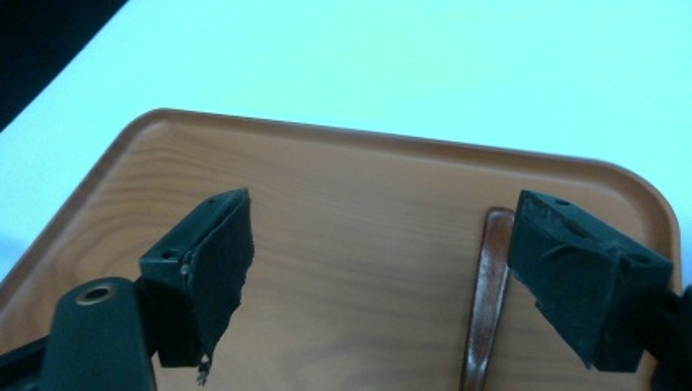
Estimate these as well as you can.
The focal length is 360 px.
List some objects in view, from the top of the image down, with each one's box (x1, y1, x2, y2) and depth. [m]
- brown wooden tray: [0, 111, 679, 389], 0.192 m
- dark brown wooden stick: [460, 209, 514, 391], 0.175 m

